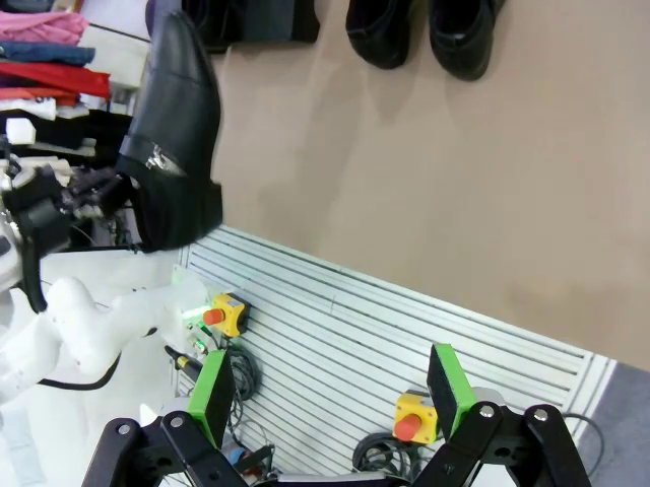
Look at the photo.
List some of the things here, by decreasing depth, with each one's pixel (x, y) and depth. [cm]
- red folded clothing: [63, 97], 140.8 cm
- red folded clothing: [72, 79], 138.1 cm

